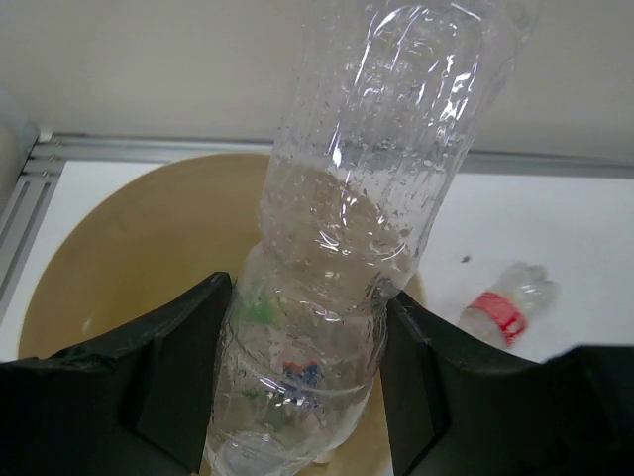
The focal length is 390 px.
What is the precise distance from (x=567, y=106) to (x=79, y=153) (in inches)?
27.70

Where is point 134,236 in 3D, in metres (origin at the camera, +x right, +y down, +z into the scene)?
(-0.135, -0.004, 0.286)

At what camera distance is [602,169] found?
23.91 inches

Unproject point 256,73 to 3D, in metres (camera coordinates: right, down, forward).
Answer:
(-0.078, -0.215, 0.497)

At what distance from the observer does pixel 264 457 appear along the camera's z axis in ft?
0.43

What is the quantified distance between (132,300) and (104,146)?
1.279 feet

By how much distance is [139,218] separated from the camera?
282 millimetres

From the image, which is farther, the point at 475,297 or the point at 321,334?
the point at 475,297

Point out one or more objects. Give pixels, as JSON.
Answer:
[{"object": "clear plastic bottle", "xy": [347, 249]}]

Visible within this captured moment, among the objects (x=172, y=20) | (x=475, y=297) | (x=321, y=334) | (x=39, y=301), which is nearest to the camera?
(x=321, y=334)

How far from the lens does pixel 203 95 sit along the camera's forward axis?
530mm

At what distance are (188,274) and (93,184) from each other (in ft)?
1.00

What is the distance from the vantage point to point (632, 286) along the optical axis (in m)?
0.51

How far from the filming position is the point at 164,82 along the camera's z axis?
513 mm

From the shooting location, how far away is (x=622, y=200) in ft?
1.90

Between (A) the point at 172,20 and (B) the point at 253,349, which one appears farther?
(A) the point at 172,20

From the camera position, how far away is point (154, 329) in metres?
0.09
